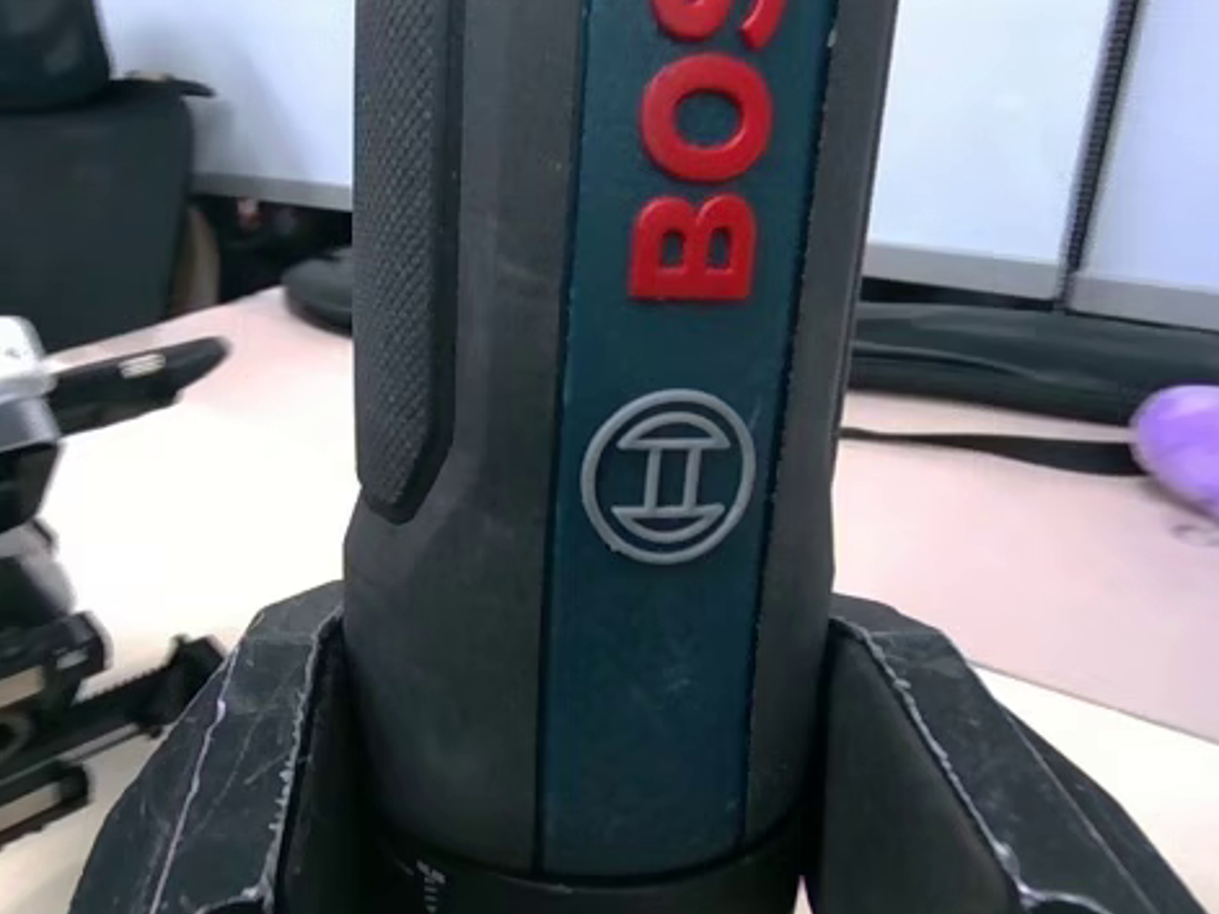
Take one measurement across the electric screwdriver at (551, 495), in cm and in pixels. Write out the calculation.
Actual span: about 3.2 cm
Endpoints: (364, 491), (828, 502)
Span in pixels = sqrt((828 - 364)^2 + (502 - 491)^2) = 464 px
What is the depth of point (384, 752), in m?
0.08
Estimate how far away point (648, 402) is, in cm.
6.4
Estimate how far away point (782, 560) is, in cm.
7.0
